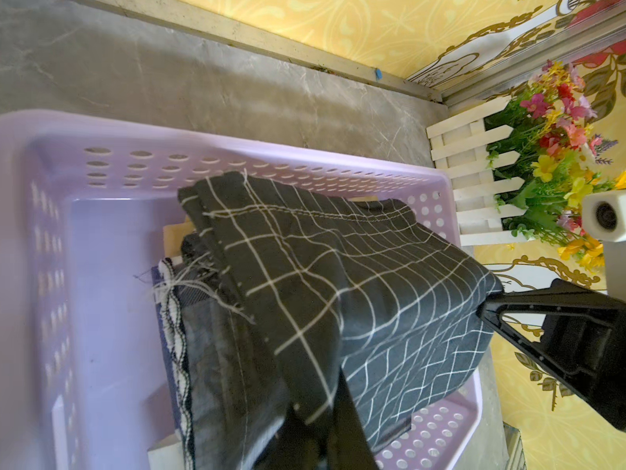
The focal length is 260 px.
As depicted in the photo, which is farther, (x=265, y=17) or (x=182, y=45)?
(x=265, y=17)

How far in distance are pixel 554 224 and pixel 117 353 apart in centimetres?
50.2

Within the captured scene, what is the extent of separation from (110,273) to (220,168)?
8.8cm

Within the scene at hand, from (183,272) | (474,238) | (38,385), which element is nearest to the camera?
(38,385)

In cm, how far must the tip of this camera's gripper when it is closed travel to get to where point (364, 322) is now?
2.5

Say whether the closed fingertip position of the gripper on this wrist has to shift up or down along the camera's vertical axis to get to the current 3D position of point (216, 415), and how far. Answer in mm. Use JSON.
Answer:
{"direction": "down", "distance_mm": 37}

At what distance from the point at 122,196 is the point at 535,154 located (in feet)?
1.558

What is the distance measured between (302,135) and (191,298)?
7.55 inches

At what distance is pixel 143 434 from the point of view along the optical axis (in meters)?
0.162

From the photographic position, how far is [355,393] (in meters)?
0.117

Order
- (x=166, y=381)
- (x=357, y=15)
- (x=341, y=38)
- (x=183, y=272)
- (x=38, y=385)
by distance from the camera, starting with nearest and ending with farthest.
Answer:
(x=38, y=385)
(x=183, y=272)
(x=166, y=381)
(x=357, y=15)
(x=341, y=38)

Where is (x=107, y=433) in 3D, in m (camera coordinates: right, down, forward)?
(-0.115, 0.104, 0.151)

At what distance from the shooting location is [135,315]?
0.535 feet

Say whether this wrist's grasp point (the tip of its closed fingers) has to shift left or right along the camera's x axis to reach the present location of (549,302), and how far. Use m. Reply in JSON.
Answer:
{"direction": "right", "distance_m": 0.175}

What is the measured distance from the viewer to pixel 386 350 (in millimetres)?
120

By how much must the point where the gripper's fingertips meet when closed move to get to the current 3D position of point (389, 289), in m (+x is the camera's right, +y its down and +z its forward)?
(0.033, -0.025, 0.020)

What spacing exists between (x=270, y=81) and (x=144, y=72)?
0.109m

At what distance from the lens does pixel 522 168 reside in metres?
0.371

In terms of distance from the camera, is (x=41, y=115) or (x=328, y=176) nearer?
(x=41, y=115)

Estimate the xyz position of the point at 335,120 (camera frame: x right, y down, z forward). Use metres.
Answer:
(0.027, -0.126, 0.305)

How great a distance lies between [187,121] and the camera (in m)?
0.197

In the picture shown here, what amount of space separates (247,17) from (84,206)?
216 millimetres

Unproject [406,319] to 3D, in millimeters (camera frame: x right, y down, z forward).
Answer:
(41, 35, 116)

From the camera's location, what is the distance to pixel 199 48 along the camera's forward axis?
0.208 m

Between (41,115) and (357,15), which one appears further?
(357,15)

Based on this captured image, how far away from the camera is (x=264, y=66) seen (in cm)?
24.8

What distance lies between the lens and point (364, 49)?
34.7cm
